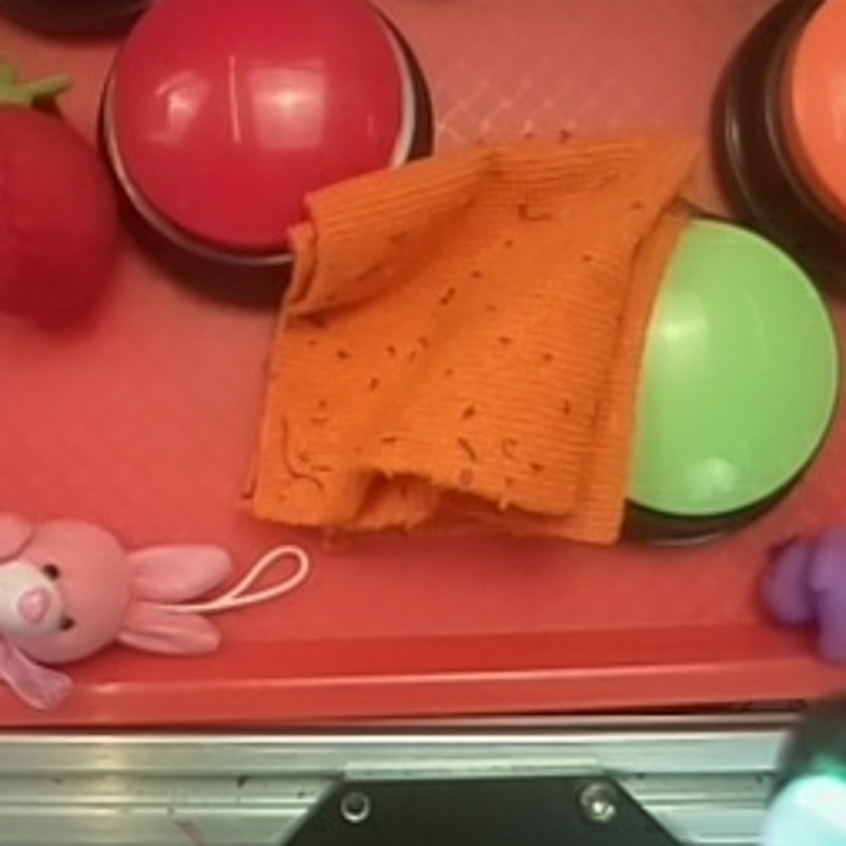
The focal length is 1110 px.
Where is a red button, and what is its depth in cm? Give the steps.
Pixel: (259, 101)
Edges: (127, 195), (375, 7)
Apparent size = √((375 − 127)² + (195 − 7)²) = 311 px
Real size ≈ 7.4 cm
Depth = focal length × real size ÷ apparent size = 1110 × 7.4 ÷ 311 = 26.4 cm
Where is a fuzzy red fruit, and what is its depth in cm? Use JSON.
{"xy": [21, 208], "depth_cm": 24.6}
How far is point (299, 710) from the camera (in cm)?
27.5
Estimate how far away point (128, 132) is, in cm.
25.9
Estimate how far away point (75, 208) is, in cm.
25.3
